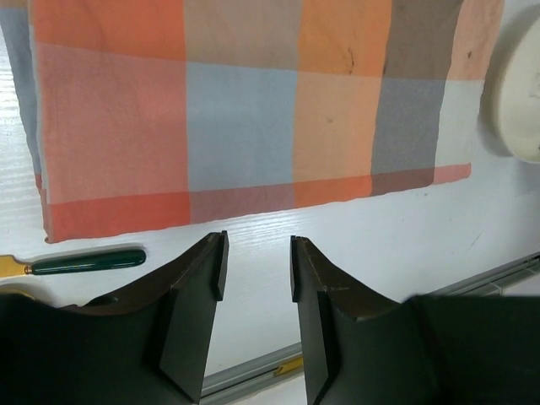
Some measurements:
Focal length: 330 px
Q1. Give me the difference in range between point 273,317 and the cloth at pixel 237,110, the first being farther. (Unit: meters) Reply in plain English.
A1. Roughly 0.097 metres.

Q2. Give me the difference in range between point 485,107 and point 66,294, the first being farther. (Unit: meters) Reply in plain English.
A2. Roughly 0.159 metres.

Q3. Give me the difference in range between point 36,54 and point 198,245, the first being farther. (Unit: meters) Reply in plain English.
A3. Roughly 0.076 metres.

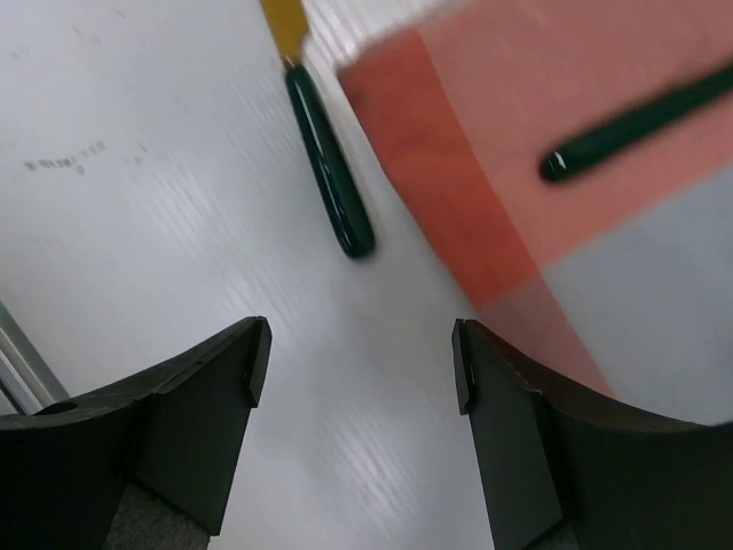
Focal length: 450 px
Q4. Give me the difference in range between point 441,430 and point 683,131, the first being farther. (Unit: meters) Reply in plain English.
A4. Roughly 0.030 metres.

